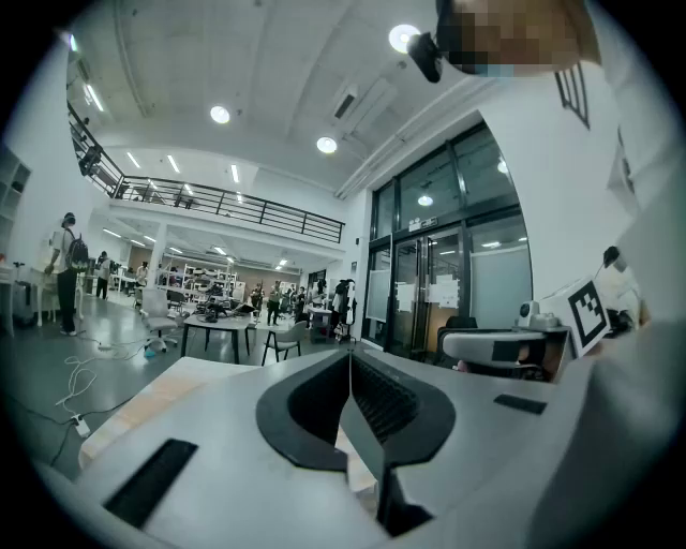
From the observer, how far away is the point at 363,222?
444.8 centimetres

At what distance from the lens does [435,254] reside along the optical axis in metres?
2.684

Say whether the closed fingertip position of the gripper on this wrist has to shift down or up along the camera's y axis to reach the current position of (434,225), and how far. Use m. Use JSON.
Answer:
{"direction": "up", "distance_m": 0.903}

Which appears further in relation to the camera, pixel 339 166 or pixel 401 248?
pixel 339 166

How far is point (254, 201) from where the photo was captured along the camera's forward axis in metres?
4.213

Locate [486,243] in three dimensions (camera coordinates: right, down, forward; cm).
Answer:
(207.0, -42.5, 196.2)

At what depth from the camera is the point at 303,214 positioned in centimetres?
483.2

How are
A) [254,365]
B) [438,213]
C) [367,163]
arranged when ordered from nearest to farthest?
[254,365]
[438,213]
[367,163]

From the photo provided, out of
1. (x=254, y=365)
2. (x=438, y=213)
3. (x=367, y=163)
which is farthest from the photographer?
(x=367, y=163)

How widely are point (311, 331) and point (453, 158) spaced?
4788 millimetres

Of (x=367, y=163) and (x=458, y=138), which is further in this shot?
(x=367, y=163)

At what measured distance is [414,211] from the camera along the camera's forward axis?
3.364 metres

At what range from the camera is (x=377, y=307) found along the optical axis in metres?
3.895

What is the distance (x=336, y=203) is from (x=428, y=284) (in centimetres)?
421.9

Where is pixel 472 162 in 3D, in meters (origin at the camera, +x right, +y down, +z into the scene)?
(2.269, -2.002, 2.162)

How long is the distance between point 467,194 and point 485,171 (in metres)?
0.528

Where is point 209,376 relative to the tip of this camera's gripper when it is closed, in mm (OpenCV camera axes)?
(-605, 401, 392)

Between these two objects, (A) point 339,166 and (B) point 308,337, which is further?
(A) point 339,166

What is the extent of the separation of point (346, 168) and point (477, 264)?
4.976m

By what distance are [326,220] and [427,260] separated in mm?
3529

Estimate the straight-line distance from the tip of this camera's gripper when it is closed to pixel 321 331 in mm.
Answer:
3991

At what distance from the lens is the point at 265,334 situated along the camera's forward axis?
11.462ft

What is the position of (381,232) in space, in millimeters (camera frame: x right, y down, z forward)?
(944, -1125, 4391)

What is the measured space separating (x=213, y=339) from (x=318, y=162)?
5.758 metres

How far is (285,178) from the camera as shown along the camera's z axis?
4.631m

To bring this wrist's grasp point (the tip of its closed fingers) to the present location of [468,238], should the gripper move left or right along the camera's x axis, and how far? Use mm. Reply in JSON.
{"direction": "right", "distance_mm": 1895}

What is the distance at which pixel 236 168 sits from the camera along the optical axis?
4799 mm
